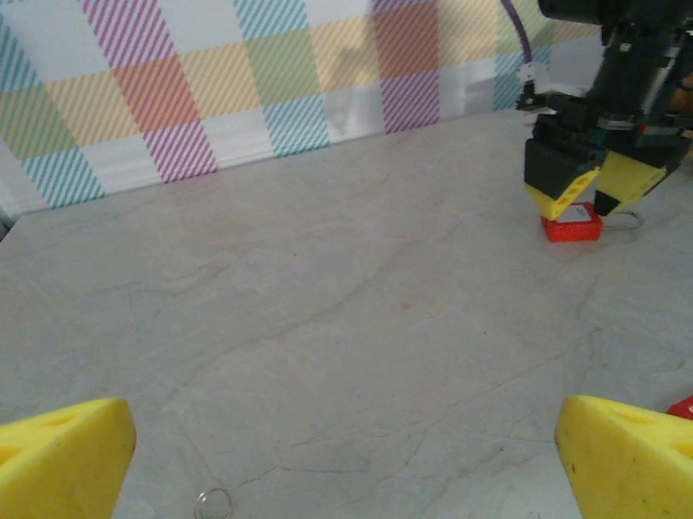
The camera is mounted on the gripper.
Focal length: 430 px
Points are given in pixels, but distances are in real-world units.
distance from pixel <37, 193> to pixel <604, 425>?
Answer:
74.9 cm.
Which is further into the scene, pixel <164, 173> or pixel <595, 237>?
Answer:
Pixel <164, 173>.
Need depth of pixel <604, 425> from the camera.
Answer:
7.7 cm.
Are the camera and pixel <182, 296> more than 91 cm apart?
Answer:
No.
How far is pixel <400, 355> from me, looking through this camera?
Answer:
33.9 cm.
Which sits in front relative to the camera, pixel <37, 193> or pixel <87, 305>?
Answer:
Pixel <87, 305>.
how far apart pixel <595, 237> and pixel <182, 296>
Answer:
40.9 cm.
